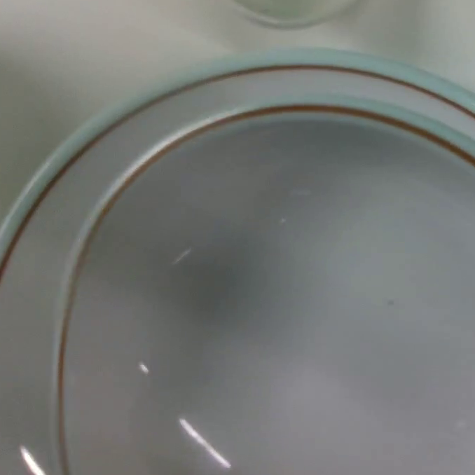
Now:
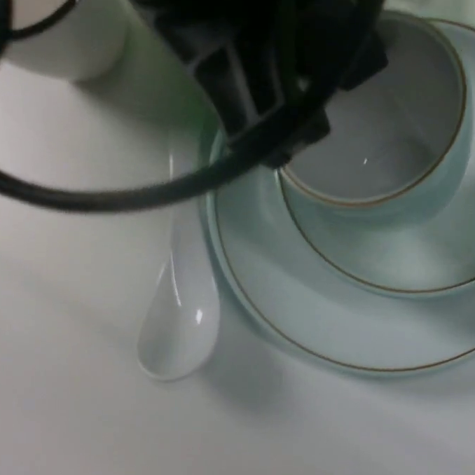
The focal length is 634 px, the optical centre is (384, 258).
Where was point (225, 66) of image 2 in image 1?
moved
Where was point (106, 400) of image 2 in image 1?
out of view
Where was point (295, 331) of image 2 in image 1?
out of view
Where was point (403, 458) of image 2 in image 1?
out of view
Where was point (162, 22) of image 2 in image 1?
moved
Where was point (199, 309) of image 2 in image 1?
out of view
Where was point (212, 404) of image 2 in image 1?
out of view
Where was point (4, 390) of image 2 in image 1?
out of view
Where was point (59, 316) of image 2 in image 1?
out of view
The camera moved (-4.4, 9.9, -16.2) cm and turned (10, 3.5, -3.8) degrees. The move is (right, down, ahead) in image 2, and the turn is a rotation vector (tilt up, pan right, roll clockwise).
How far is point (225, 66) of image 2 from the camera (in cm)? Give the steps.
In image 1: it moved, so can't triangulate
Estimated depth ≈ 17.9 cm
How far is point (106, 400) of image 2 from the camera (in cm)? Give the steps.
In image 1: out of view, so can't triangulate
Estimated depth ≈ 32.0 cm
